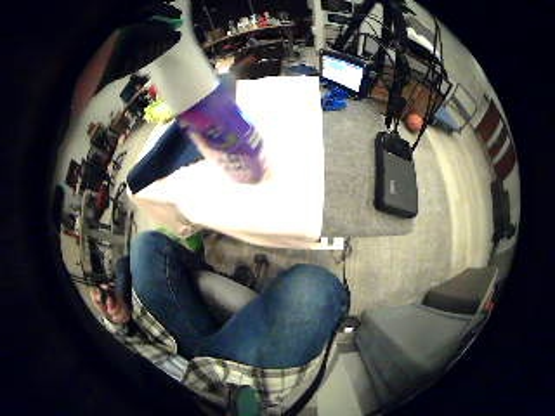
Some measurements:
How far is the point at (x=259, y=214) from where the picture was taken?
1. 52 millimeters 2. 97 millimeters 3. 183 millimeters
3
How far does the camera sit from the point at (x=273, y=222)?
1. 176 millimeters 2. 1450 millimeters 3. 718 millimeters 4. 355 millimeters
1
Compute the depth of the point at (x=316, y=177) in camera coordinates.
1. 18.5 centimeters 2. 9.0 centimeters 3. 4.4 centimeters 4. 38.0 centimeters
1
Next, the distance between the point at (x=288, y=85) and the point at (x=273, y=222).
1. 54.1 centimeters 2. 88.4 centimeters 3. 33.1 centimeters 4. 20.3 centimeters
3
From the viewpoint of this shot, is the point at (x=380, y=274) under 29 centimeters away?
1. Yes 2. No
2
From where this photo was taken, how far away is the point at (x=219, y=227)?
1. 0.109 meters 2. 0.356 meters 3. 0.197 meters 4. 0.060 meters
3
